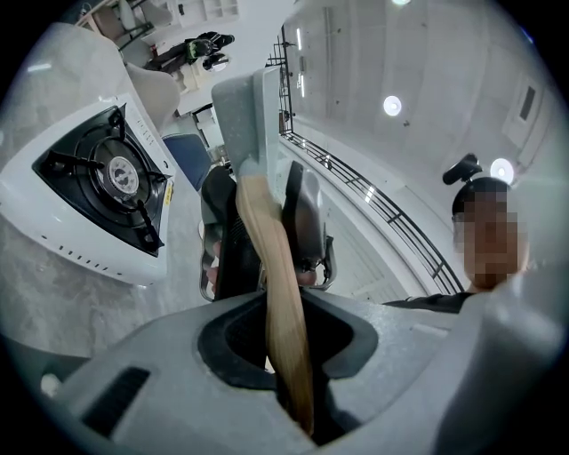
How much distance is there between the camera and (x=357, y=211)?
200.5 cm

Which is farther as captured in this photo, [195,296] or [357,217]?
[357,217]

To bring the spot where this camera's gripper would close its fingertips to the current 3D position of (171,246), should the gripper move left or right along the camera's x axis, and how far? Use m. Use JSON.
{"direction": "left", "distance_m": 0.306}

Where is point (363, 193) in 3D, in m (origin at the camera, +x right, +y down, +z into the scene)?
(1.626, -0.661, 2.527)

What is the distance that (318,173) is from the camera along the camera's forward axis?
268.5cm

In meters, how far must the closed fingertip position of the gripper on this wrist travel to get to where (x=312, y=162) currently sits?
3.128

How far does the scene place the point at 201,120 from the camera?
377.1 centimetres

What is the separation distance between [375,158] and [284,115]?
361.2cm

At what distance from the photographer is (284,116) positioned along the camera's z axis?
4.314 m

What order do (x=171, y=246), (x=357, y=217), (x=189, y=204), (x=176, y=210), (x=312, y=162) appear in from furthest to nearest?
1. (x=312, y=162)
2. (x=357, y=217)
3. (x=189, y=204)
4. (x=176, y=210)
5. (x=171, y=246)

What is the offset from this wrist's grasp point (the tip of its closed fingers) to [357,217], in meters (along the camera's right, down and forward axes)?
(1.135, -0.174, 1.844)

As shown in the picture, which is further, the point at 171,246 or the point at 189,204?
the point at 189,204

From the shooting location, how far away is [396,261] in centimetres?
146.8

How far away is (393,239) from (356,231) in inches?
22.10

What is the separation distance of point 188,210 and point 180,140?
0.473 m

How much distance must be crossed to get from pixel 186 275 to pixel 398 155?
13.935 ft

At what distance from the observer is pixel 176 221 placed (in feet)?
1.151

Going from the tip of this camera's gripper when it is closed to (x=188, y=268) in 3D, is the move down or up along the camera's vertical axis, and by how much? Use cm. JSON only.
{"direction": "down", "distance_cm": 7.2}

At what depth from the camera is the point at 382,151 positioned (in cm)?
292.3

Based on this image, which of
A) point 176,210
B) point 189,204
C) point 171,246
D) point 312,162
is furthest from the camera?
point 312,162

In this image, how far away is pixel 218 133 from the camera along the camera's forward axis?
452.3cm

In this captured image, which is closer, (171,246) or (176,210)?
(171,246)

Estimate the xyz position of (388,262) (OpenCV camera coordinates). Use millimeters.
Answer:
(1382, 503, 1491)

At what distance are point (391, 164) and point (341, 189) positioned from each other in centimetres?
208.5

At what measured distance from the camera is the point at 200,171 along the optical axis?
76.7cm

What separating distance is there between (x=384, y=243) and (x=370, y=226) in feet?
1.109

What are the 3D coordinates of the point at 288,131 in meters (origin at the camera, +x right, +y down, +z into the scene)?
(0.140, -3.808, 4.784)
